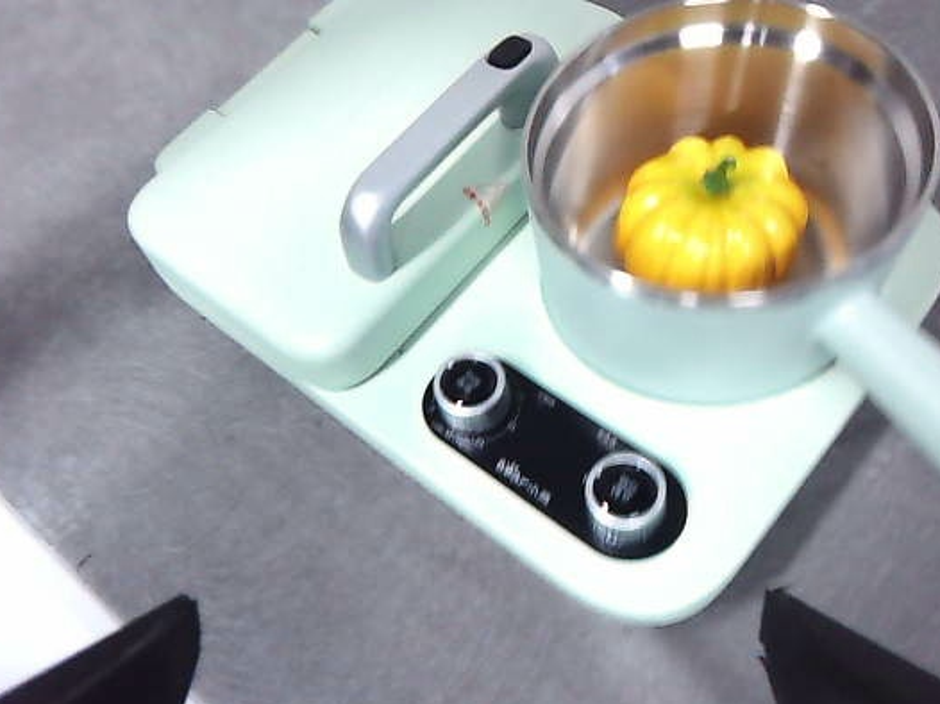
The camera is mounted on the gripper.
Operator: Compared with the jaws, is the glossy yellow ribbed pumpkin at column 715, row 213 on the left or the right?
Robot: Right for the glossy yellow ribbed pumpkin at column 715, row 213.
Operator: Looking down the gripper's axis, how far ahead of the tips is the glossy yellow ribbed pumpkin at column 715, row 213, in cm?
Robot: 24.1 cm.
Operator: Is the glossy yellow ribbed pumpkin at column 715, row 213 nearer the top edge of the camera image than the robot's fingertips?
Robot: Yes.
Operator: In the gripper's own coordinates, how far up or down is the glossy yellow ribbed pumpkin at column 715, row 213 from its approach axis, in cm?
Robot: Go 3.3 cm up.
